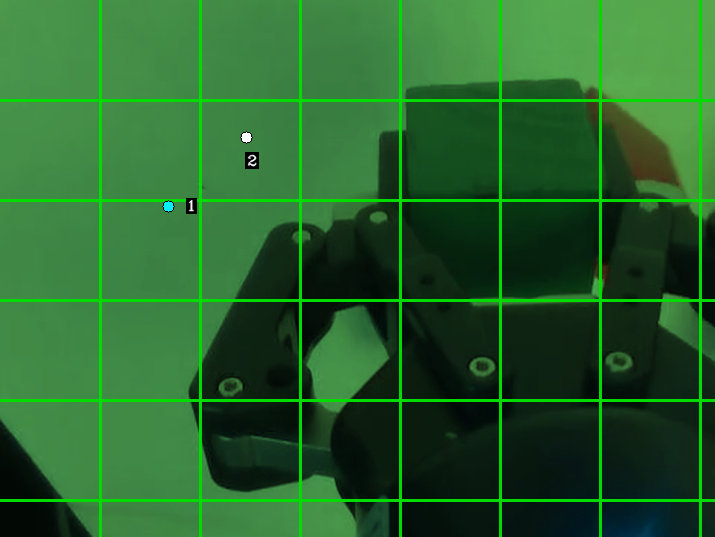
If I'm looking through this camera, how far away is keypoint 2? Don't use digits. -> Forty-one centimetres.
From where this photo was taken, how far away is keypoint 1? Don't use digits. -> Forty-four centimetres.
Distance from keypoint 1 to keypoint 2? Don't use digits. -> Six centimetres.
